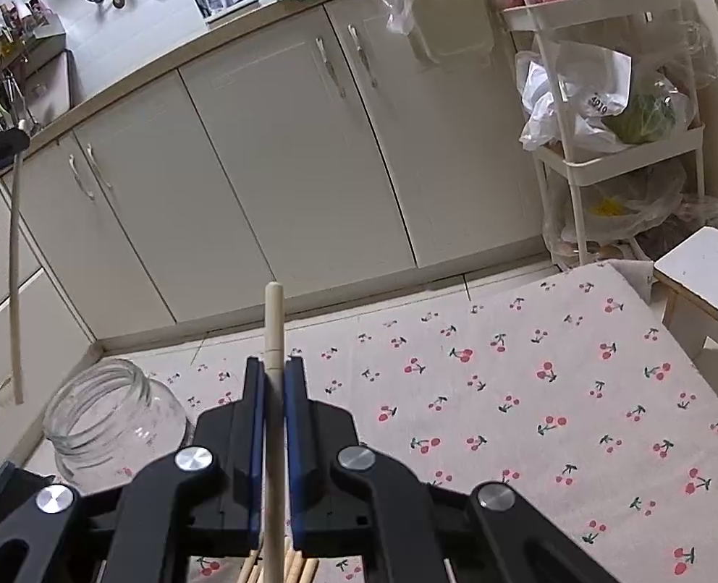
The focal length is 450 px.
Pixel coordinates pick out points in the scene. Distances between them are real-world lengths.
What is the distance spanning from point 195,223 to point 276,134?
33.8 centimetres

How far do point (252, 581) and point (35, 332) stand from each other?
1.303m

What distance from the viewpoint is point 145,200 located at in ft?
3.516

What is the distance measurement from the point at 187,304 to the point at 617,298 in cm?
119.2

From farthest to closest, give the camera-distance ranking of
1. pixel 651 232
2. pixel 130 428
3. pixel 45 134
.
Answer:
1. pixel 45 134
2. pixel 651 232
3. pixel 130 428

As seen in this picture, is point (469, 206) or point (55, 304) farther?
point (55, 304)

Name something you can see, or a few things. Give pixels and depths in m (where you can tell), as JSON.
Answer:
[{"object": "white wheeled cart", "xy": [619, 168], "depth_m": 0.698}, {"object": "pale wooden chopstick", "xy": [17, 278]}]

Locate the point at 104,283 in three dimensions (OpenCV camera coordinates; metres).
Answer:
(-0.789, -0.016, 1.233)

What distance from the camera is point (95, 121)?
943 mm

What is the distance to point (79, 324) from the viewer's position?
4.310 feet

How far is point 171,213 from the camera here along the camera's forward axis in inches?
42.92

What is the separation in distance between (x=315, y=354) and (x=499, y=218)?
31.64 inches

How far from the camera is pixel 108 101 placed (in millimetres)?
916

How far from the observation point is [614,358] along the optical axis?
260 millimetres

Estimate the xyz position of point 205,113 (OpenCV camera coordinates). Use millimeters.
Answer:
(-350, -419, 939)

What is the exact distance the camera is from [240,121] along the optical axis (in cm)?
94.9

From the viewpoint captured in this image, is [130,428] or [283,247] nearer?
[130,428]

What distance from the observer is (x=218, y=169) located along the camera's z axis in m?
1.019
